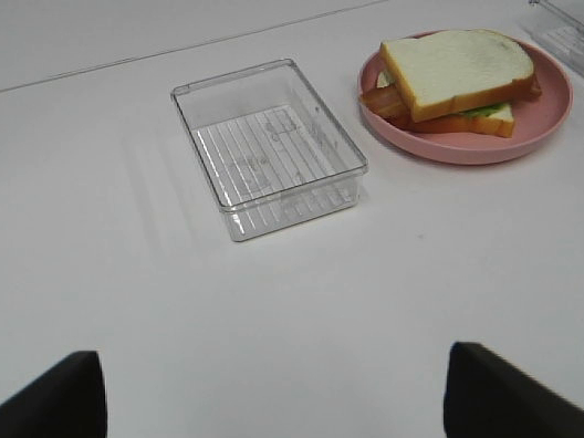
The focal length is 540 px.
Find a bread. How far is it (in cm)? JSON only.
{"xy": [454, 71], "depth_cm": 53.1}
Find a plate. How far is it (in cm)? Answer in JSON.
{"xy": [540, 116], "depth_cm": 54.8}
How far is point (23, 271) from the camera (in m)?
0.467
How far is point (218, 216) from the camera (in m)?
0.498
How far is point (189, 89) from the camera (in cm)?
55.8
